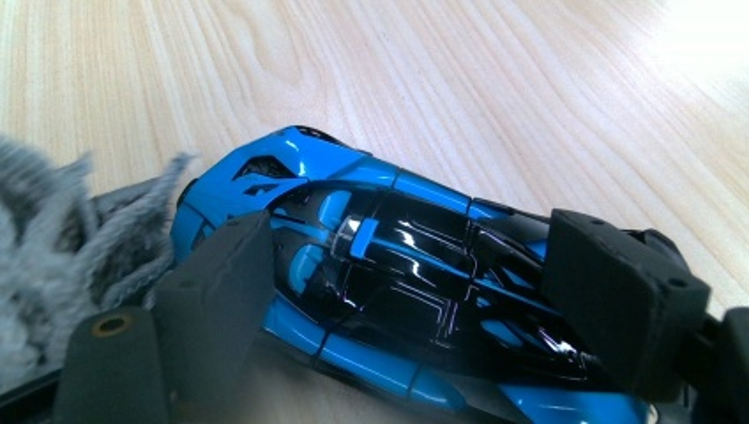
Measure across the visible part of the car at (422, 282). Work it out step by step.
Real size ≈ 5.3 cm
Edge pixels: (381, 389), (457, 193)
Apparent size = √((457 - 381)² + (389 - 193)²) = 210 px
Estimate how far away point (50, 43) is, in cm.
17.4
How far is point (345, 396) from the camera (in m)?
0.114
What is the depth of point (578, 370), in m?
0.083
